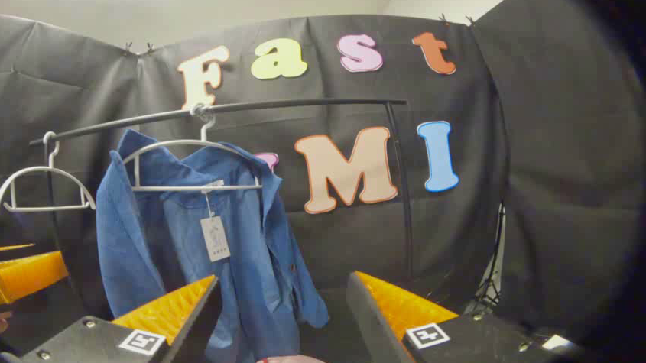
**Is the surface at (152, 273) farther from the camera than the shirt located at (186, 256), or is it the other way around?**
shirt located at (186, 256)

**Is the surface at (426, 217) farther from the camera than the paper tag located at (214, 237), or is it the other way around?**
surface at (426, 217)

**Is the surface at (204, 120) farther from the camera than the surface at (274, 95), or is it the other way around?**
surface at (274, 95)

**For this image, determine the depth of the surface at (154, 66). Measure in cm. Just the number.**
87.8

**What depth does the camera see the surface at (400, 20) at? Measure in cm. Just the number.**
91.3

